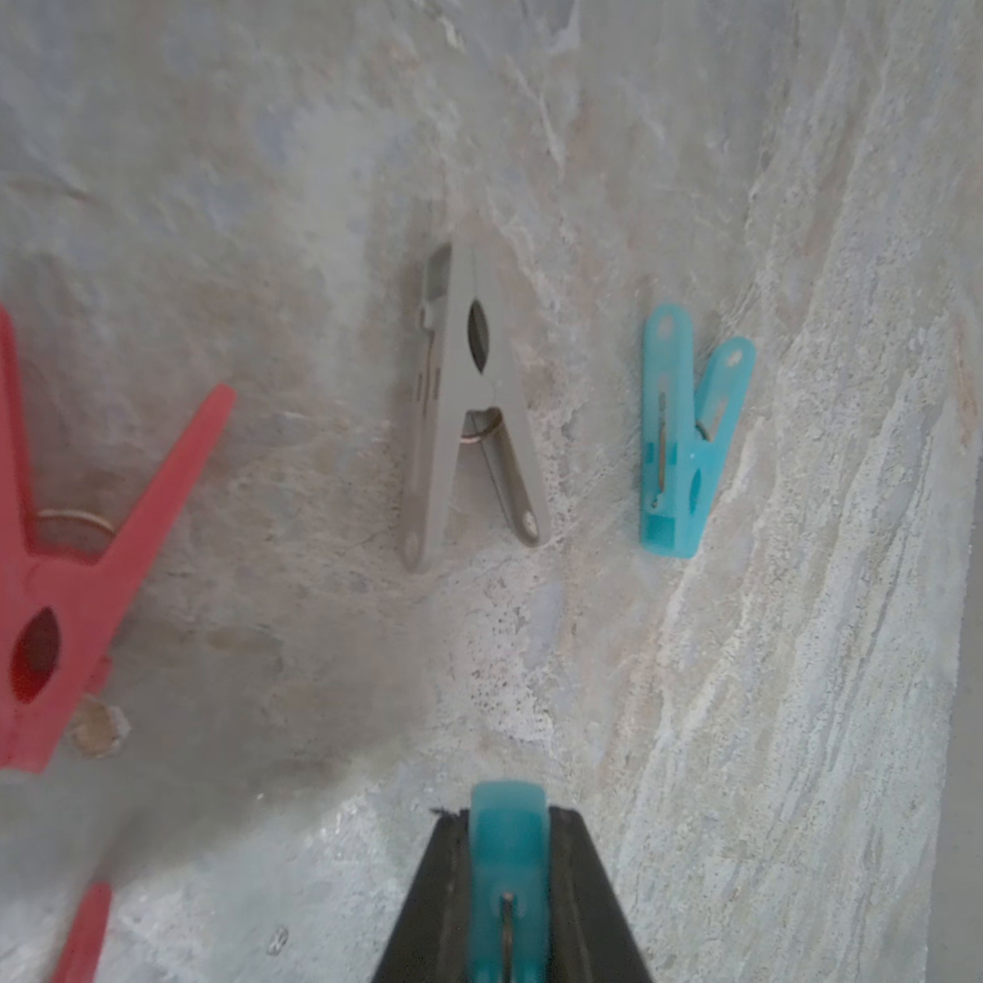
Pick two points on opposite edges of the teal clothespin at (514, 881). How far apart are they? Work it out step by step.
Physical span ≈ 1.1 cm
Edges: (471, 881), (548, 881)
Span in pixels = 548 - 471 = 77 px
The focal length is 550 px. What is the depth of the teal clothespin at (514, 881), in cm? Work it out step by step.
Depth = focal length × physical span / span in pixels = 550 × 1.1 / 77 = 7.9 cm
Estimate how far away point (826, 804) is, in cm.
22.2
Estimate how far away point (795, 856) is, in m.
0.214
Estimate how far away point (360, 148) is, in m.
0.097
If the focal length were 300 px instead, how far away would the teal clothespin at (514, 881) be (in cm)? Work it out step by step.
Depth = focal length × physical span / span in pixels = 300 × 1.1 / 77 = 4.3 cm
